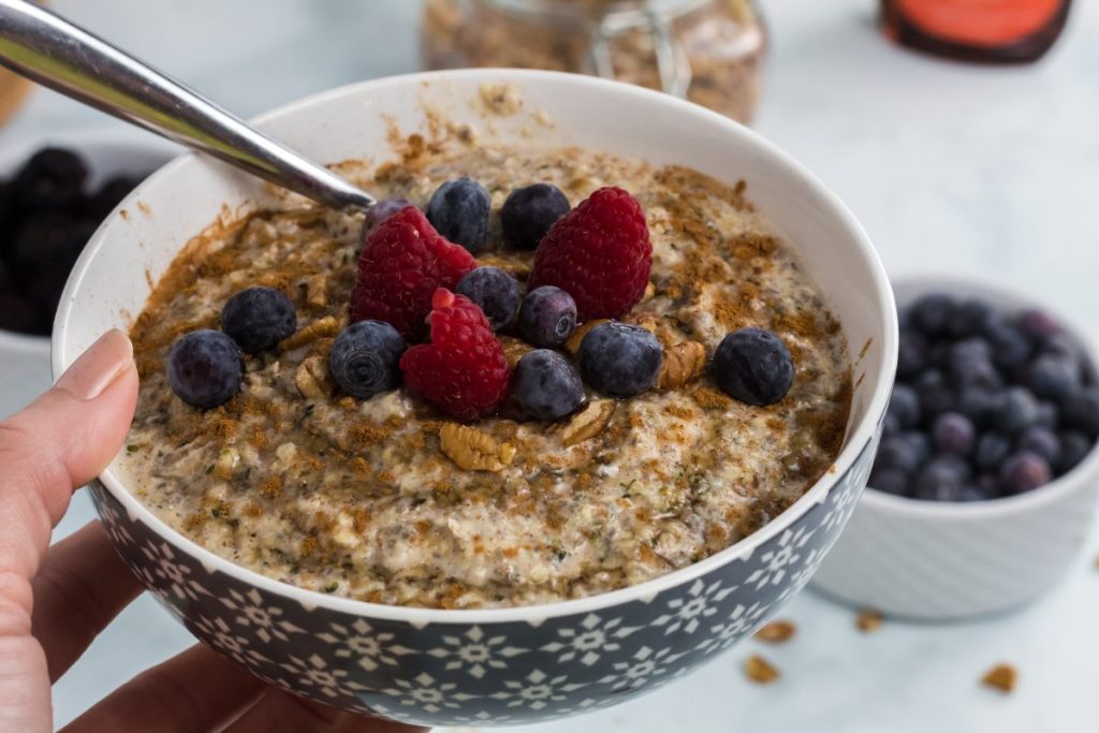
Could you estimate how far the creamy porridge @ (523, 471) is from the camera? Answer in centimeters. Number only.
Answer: 33.6
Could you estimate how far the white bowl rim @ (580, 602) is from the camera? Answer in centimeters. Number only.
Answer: 31.1
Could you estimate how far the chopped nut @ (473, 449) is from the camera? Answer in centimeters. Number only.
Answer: 33.5
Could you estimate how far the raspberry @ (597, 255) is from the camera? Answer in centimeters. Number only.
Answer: 35.0
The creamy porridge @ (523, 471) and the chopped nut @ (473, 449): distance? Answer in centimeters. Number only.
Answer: 0.9
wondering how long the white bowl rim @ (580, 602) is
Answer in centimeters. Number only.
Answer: 13.2
